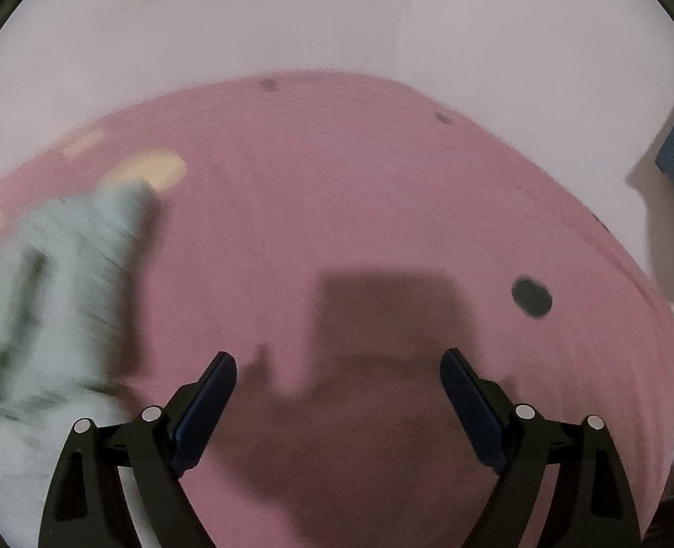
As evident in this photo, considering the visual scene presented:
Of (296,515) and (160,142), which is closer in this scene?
(296,515)

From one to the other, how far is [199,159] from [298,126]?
134mm

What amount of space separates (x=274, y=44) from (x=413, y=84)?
0.420 m

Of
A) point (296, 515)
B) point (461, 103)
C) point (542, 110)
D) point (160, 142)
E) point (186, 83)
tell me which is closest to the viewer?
point (296, 515)

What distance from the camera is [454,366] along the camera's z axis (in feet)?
0.305

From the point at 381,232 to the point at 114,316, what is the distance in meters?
0.185

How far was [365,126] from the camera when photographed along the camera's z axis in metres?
0.343

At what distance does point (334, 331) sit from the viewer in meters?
0.146

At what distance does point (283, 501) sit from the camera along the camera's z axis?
0.283 ft

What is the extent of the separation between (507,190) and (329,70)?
1.960 feet

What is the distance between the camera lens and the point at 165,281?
0.504 ft

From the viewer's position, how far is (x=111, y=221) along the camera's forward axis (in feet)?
0.452

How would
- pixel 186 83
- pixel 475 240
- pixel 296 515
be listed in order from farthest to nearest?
pixel 186 83 → pixel 475 240 → pixel 296 515

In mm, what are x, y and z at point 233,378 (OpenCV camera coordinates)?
(-41, 42, 101)

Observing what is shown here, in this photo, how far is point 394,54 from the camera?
0.631 meters

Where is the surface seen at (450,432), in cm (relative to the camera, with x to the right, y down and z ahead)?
(5.6, 7.8, 11.4)

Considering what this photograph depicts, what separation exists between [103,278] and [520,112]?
721mm

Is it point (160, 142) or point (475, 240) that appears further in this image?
point (160, 142)

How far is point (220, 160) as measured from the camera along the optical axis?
0.252 metres

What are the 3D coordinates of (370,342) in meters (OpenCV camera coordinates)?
(0.017, 0.036, 0.144)

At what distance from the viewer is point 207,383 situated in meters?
0.080

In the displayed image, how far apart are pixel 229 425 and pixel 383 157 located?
0.282 metres

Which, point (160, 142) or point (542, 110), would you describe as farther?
point (542, 110)
